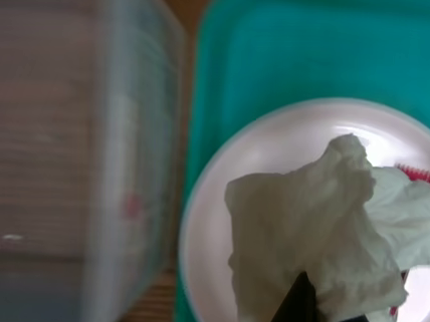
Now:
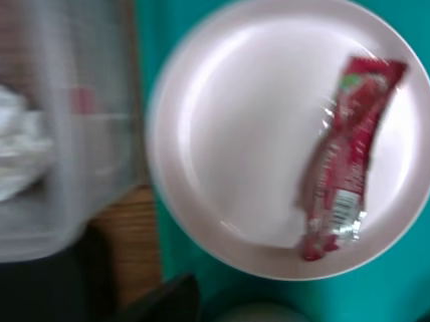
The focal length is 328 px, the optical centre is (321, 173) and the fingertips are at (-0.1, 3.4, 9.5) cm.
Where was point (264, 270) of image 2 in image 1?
out of view
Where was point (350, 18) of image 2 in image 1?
[396, 129]
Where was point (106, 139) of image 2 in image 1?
[143, 234]
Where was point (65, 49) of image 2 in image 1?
[127, 159]
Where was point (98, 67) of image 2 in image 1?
[149, 164]
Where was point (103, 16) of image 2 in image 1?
[160, 106]
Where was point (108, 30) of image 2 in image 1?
[162, 121]
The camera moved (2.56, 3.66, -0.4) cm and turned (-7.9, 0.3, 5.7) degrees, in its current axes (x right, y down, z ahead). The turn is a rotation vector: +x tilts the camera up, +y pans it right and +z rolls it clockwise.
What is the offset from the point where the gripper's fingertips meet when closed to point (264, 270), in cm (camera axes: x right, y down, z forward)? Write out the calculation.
Same point in image 1: out of view, so can't triangulate
Estimated depth ≈ 22.8 cm
Right of the camera = (x − centre x) × depth / focal length = (264 − 321) × 22.8 / 328 = -4.0 cm
Down from the camera = (y − centre y) × depth / focal length = (270 − 173) × 22.8 / 328 = 6.7 cm
From the fingertips = (right, down, depth) − fingertips = (-4.0, 6.7, 22.8) − (-0.1, 3.4, 9.5) = (-3.9, 3.3, 13.3) cm
Between the fingers? no
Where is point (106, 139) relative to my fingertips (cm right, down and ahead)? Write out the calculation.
Same point in image 1: (143, 234)
Lens distortion: small
With the camera's turn undone = (143, 234) rotated by (7.9, -0.3, -5.7) degrees = (149, 205)
Shift in y = 205 − 139 = 66 px
Pixels from centre = 205 − 173 = 32 px
Depth = (focal length × move down − pixels from centre × move ahead) / shift = (328 × 3.66 − 32 × (-0.4)) / 66 = (1200.48 − (-12.8)) / 66 = 1213.28 / 66 = 18.4 cm
Right of the camera = (x − centre x) × depth / focal length = (106 − 321) × 18.4 / 328 = -12.1 cm
Down from the camera = (y − centre y) × depth / focal length = (139 − 173) × 18.4 / 328 = -1.9 cm
From the fingertips = (right, down, depth) − fingertips = (-12.1, -1.9, 18.4) − (-0.1, 3.4, 9.5) = (-12.0, -5.3, 8.9) cm
Between the fingers? no
